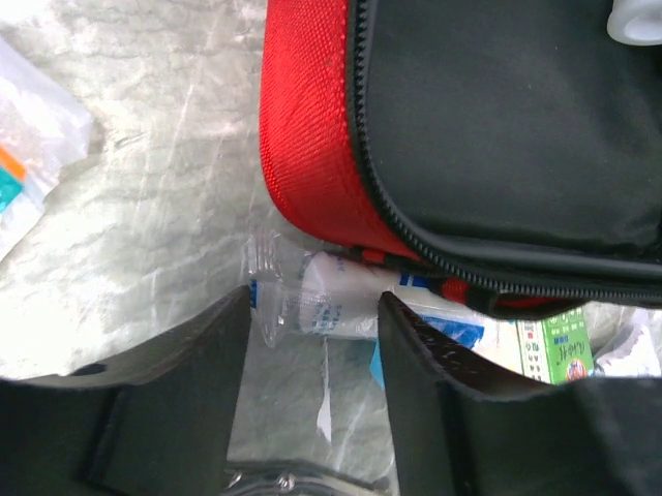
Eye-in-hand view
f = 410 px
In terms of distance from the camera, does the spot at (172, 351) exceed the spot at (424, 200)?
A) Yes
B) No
B
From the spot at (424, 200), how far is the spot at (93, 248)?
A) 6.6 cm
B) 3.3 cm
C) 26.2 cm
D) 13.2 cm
D
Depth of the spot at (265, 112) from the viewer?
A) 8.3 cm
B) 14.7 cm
B
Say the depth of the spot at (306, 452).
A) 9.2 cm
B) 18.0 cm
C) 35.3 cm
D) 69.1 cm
B
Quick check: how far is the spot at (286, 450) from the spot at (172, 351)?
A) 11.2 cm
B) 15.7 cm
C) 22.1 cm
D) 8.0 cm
A
